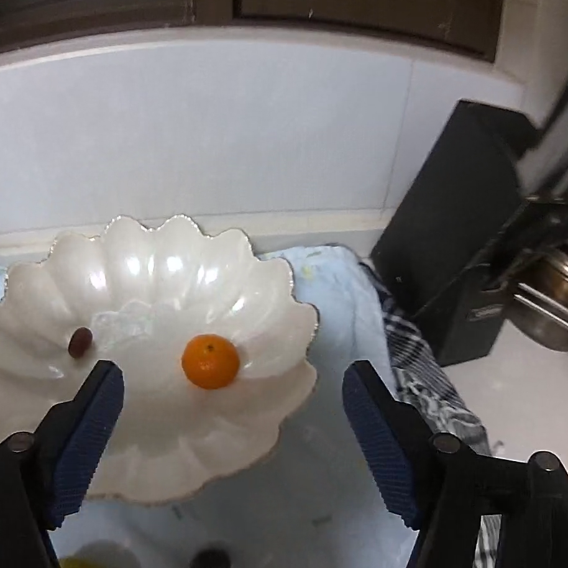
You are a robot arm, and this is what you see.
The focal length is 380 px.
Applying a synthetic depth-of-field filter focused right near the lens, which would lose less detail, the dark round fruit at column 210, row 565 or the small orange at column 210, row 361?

the dark round fruit

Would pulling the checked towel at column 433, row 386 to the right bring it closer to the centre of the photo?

no

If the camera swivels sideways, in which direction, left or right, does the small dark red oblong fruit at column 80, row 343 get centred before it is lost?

left

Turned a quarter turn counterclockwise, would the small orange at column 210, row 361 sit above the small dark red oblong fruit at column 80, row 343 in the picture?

yes

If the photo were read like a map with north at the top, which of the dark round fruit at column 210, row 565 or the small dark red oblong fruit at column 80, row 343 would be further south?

the dark round fruit

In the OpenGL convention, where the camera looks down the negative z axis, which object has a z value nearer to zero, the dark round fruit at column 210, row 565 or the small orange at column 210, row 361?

the dark round fruit

